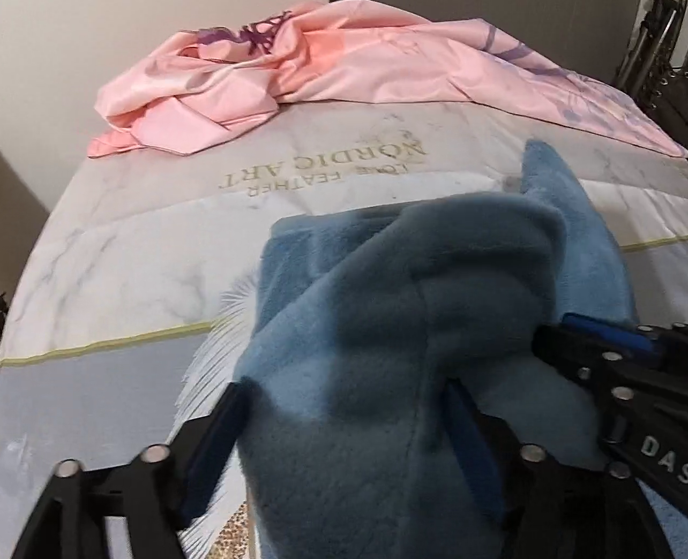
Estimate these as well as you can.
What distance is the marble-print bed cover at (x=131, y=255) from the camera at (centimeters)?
22.5 centimeters

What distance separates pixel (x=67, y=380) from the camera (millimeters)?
162 millimeters

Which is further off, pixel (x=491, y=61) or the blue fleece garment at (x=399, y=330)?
pixel (x=491, y=61)

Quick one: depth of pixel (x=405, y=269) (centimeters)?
11.0 centimeters

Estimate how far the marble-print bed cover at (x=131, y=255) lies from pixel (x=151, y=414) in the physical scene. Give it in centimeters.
13.5 centimeters

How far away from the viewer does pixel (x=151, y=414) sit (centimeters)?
15.2 centimeters

